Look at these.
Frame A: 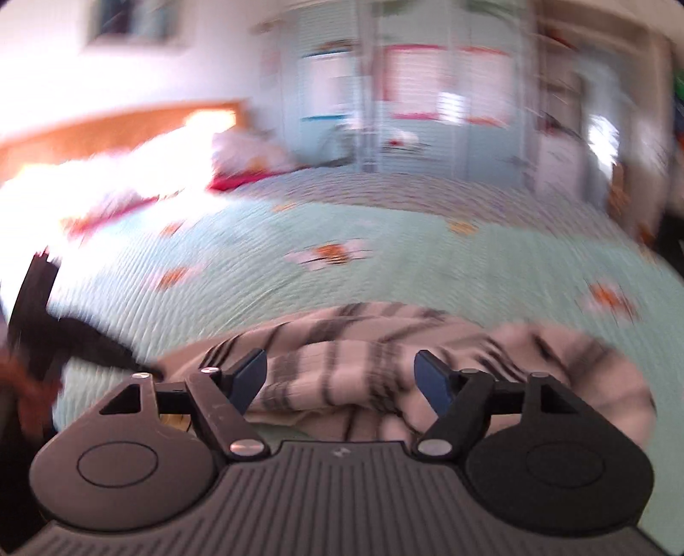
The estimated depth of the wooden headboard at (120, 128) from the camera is 1.19 m.
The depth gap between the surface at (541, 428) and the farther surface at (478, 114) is 1.96 m.
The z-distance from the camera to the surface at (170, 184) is 1.17 m.
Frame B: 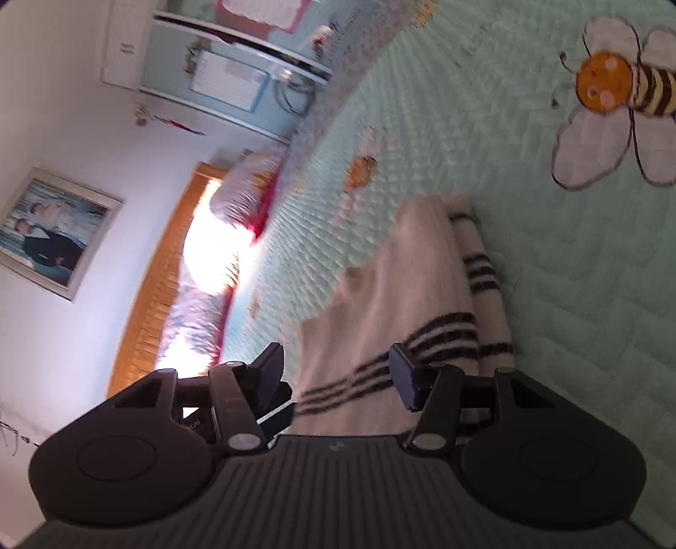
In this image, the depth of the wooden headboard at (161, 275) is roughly 1.49 m.
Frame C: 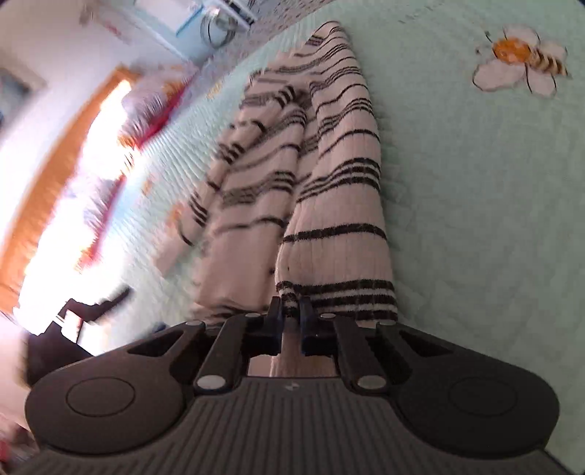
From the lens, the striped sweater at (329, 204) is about 0.18 m away.
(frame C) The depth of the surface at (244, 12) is 1.72 m.
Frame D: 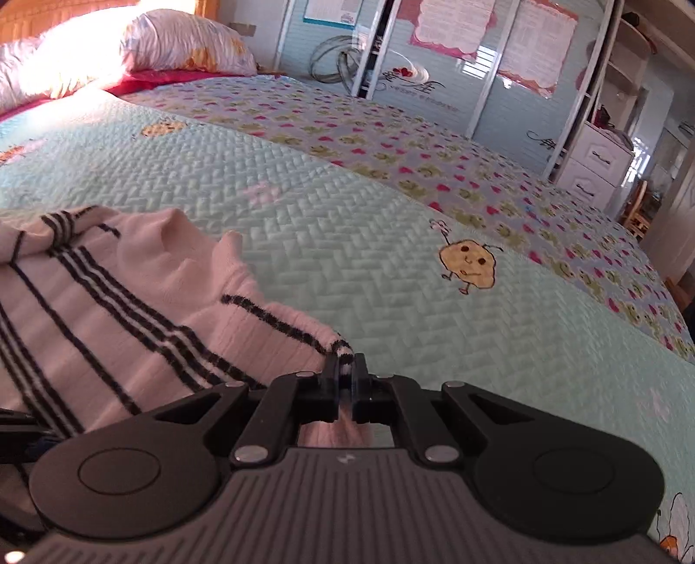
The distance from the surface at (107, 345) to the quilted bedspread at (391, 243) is 0.28 m.
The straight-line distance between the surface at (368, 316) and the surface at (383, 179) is 0.31 m.
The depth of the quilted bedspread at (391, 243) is 0.35 m.
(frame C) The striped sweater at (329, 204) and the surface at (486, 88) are 0.18 m apart.
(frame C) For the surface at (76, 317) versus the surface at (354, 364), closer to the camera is the surface at (354, 364).
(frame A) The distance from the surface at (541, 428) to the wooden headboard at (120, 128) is 1.80 m.
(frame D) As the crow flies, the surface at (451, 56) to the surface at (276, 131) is 1.57 m.
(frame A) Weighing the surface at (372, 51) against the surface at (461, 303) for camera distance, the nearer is the surface at (461, 303).
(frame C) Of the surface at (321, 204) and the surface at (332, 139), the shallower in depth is the surface at (321, 204).
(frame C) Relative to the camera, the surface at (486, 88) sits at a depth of 0.17 m.
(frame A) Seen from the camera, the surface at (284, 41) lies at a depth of 2.25 m.
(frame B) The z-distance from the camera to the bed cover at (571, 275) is 0.12 m.
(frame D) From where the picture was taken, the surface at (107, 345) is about 0.16 m away.
